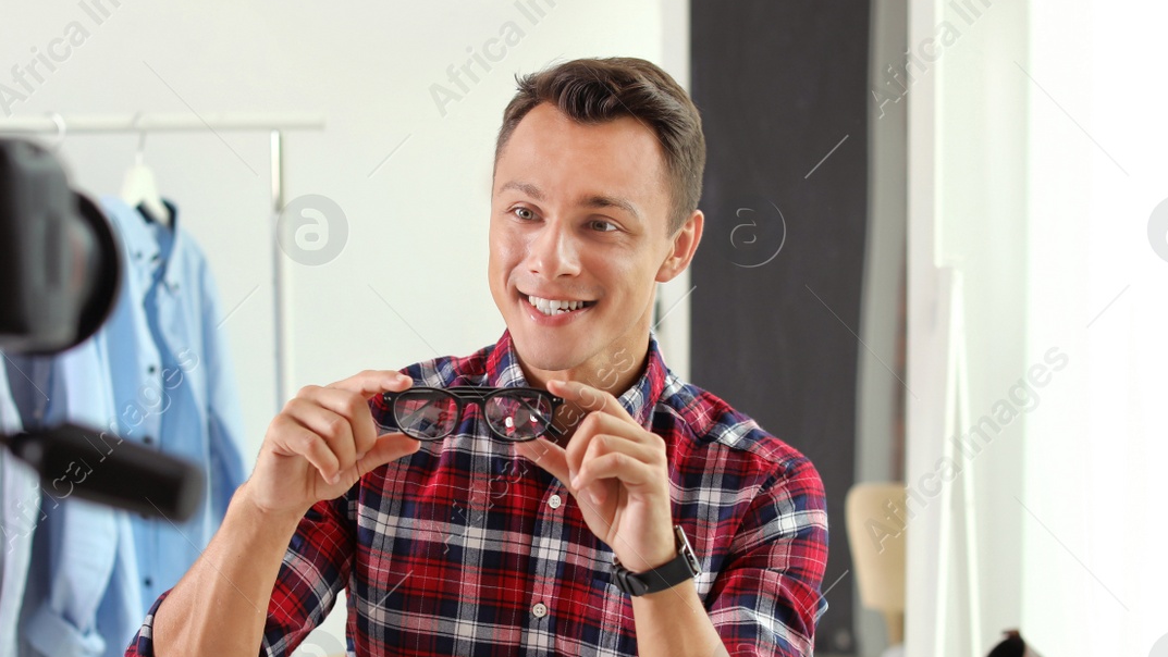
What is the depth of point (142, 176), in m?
2.50
